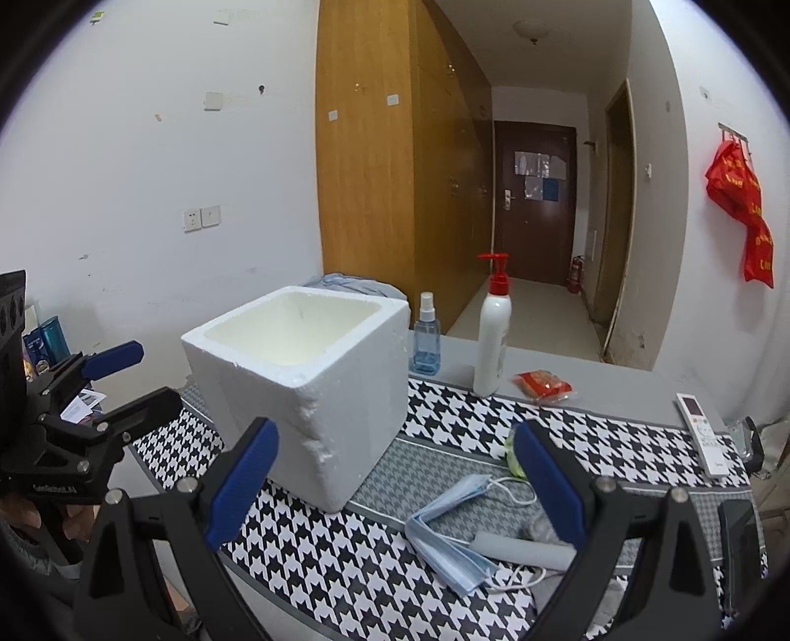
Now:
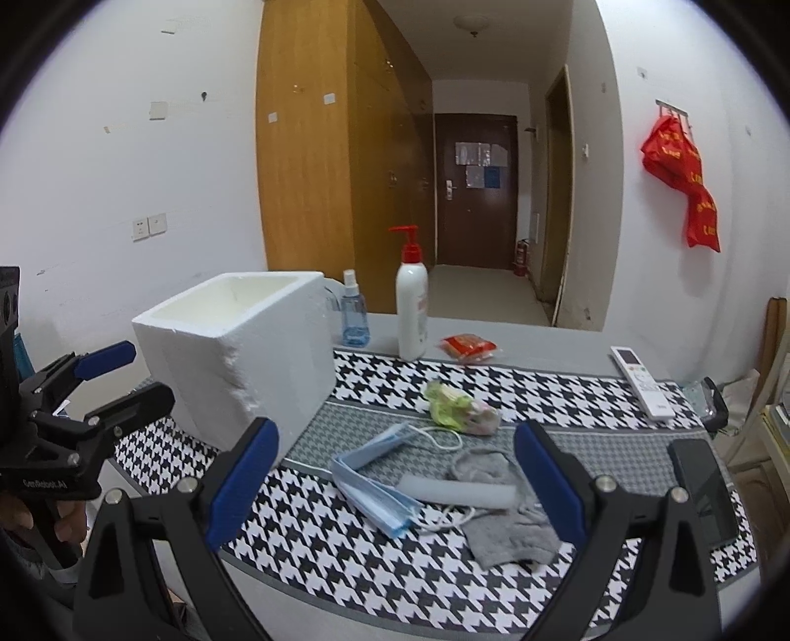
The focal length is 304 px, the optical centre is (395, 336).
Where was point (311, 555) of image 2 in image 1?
[375, 610]
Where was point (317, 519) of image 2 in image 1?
[384, 572]
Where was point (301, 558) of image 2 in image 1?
[365, 612]
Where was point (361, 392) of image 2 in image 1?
[433, 430]
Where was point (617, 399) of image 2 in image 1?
[679, 453]
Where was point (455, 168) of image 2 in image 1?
[514, 178]
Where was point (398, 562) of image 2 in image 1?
[465, 620]
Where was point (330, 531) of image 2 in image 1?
[397, 586]
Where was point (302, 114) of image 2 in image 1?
[364, 114]
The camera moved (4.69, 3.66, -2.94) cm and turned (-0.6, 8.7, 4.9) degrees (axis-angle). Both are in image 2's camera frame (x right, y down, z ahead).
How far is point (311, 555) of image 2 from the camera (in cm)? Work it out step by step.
In image 1: (375, 610)
Lens distortion: too large to triangulate
Depth ~ 19.5 cm
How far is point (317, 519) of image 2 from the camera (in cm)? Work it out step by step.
In image 1: (384, 572)
Lens distortion: too large to triangulate
Depth ~ 22.9 cm
